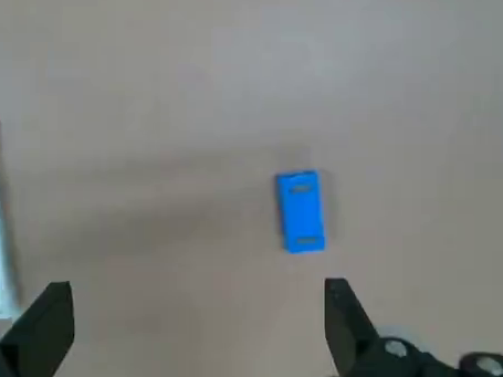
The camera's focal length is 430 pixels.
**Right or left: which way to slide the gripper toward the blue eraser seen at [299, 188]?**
Right.

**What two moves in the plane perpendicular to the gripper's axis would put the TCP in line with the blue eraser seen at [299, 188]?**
Right by 4.2 inches / down by 2.8 inches.

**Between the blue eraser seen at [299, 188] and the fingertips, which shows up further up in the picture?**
The blue eraser seen at [299, 188].

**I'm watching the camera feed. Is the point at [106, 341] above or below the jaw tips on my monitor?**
Below.

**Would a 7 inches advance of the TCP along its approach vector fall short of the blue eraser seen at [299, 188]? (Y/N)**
Y.

